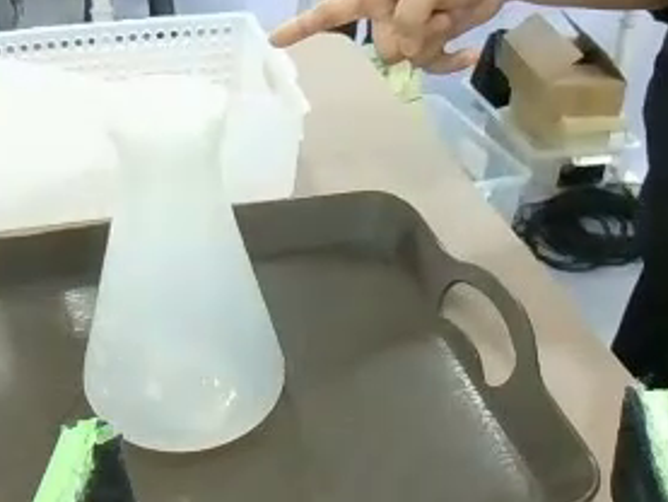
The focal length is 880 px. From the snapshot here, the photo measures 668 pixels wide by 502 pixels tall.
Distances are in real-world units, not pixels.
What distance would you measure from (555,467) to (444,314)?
6.10 inches

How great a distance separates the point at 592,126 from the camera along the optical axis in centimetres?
204.3

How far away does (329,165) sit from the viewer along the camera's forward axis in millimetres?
761

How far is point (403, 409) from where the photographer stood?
483 mm

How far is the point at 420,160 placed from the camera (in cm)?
76.8

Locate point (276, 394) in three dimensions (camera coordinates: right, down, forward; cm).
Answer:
(-3.2, 7.9, 48.0)

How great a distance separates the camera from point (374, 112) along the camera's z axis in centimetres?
86.9

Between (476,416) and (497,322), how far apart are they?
0.307 feet

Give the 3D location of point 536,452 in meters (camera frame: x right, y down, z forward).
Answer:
(0.106, 0.106, 0.445)

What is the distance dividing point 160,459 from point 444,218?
31.5 centimetres

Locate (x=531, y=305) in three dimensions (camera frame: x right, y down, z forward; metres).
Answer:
(0.131, 0.036, 0.575)

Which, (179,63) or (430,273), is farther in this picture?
(179,63)

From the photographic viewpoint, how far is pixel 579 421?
1.568 ft

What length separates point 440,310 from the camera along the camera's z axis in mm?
566

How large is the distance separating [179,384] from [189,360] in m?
0.01

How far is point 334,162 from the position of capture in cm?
76.1

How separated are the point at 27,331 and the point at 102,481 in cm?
46.5

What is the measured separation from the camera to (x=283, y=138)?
0.63 metres

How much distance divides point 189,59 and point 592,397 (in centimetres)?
49.1
